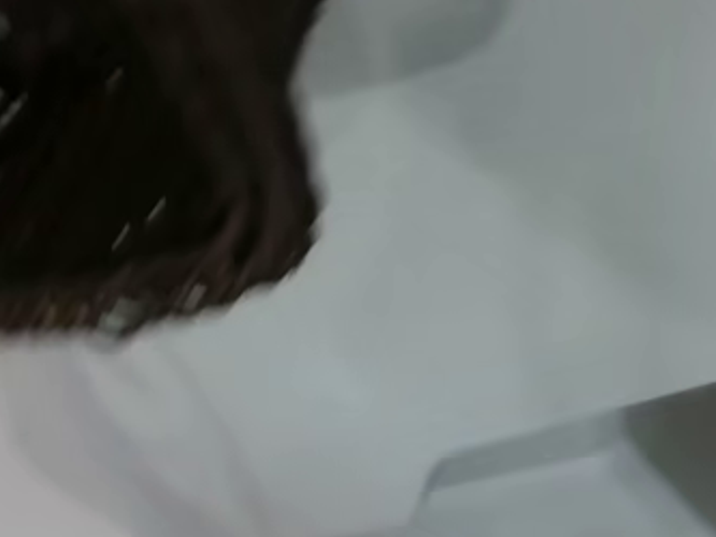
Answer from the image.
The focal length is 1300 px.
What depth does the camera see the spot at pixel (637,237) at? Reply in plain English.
It's 35.6 centimetres away.
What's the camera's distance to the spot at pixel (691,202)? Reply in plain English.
It's 33.8 centimetres away.
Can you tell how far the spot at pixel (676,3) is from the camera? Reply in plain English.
About 30.2 centimetres.
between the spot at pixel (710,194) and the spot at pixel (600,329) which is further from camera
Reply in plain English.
My answer is the spot at pixel (600,329).
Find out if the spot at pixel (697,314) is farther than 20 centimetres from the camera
yes
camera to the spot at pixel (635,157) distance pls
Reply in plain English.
Roughly 33.8 centimetres from the viewpoint.
